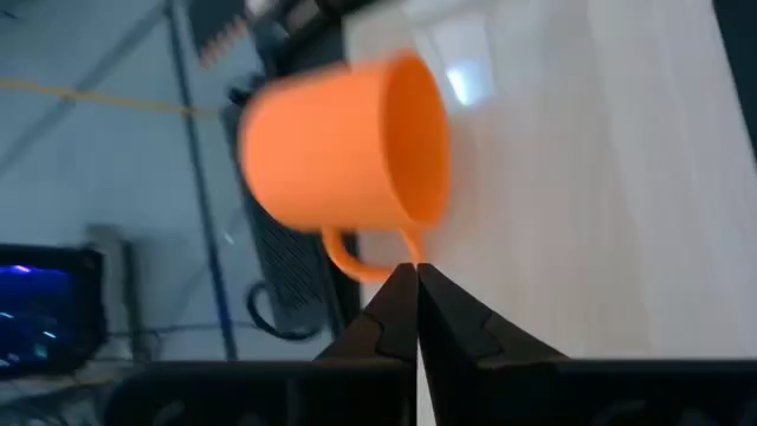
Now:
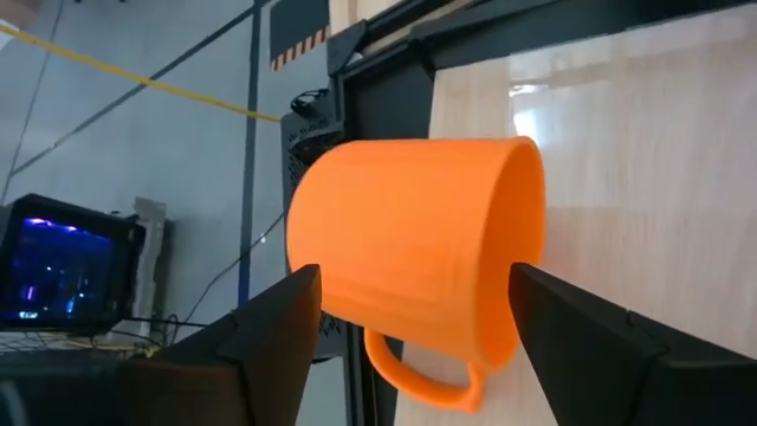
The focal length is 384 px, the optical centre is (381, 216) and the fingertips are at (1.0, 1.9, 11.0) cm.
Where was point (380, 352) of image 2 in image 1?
[342, 256]
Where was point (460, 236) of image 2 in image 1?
[369, 137]
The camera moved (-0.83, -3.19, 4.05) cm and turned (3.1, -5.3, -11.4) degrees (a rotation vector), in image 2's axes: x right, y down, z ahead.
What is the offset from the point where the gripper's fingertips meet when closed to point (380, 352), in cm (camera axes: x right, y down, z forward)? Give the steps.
Match in image 1: (342, 256)
Lens distortion: small
Without the rotation = (342, 256) rotated by (-3.1, 5.3, 11.4) degrees = (368, 272)
Shift in y = 272 - 352 = -80 px
Pixels from centre = 272 - 216 = 56 px
Depth = (focal length * move down - pixels from centre * move ahead) / shift = (384 * (-3.19) - 56 * 4.05) / (-80) = (-1224.96 - 226.8) / (-80) = -1451.76 / (-80) = 18.1 cm
Right of the camera = (x - centre x) * depth / focal length = (380 - 381) * 18.1 / 384 = 0.0 cm
Down from the camera = (y - centre y) * depth / focal length = (352 - 216) * 18.1 / 384 = 6.4 cm
From the fingertips = (right, down, depth) - fingertips = (0.0, 6.4, 18.1) - (1.0, 1.9, 11.0) = (-1.0, 4.5, 7.1) cm
Between the fingers? no
